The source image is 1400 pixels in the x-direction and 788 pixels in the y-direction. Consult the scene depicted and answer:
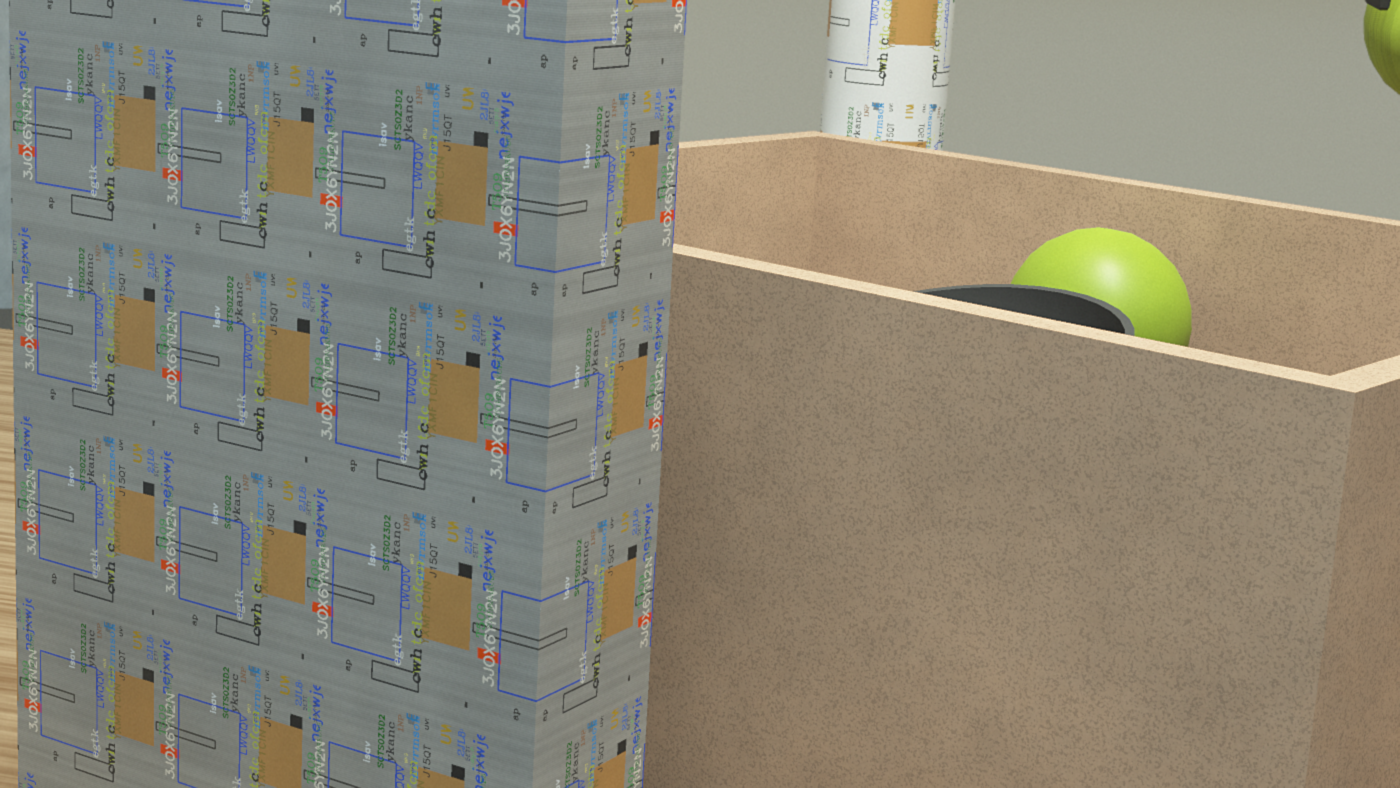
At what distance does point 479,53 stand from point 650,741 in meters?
0.252

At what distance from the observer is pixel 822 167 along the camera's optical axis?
1.012 m

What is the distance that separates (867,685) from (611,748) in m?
0.080

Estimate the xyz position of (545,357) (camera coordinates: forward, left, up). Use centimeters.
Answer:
(58.3, 4.0, 0.9)

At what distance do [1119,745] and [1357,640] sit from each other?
70 millimetres

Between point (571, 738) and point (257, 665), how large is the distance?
0.100 metres

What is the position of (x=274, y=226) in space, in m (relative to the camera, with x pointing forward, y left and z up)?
(0.624, 0.117, 0.046)

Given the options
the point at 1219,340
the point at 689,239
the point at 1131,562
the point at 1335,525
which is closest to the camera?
the point at 1335,525

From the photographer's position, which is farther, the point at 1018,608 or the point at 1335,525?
the point at 1018,608

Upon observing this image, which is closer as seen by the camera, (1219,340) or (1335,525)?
(1335,525)

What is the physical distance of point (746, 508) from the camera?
0.688 metres

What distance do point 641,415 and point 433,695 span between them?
0.096 m

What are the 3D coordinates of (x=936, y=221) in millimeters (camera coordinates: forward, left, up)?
(976, -102, 74)

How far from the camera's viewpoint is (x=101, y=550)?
2.235ft

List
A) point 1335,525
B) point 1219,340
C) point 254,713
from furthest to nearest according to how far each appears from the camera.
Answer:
point 1219,340 → point 254,713 → point 1335,525

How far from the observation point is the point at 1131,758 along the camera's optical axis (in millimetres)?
611

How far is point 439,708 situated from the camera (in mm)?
622

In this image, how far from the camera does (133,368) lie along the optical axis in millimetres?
661

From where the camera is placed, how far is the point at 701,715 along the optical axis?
2.337ft

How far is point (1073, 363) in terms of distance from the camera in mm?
606

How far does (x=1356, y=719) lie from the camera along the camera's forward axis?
1.958 ft

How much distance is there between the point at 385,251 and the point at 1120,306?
333mm

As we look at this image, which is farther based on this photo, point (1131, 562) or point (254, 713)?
point (254, 713)
